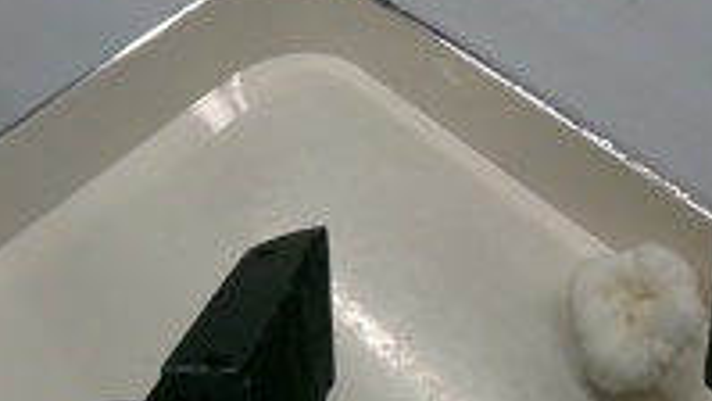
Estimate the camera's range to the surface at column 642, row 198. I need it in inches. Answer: In camera coordinates, the surface at column 642, row 198 has a depth of 4.9 in.
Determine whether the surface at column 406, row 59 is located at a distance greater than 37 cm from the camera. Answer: no
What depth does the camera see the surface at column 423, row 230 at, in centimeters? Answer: The camera sees the surface at column 423, row 230 at a depth of 14.9 cm.
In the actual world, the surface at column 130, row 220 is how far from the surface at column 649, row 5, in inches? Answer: The surface at column 130, row 220 and the surface at column 649, row 5 are 4.9 in apart.
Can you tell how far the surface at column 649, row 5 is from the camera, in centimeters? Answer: Relative to the camera, the surface at column 649, row 5 sits at a depth of 17.2 cm.
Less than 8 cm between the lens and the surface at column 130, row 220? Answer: no
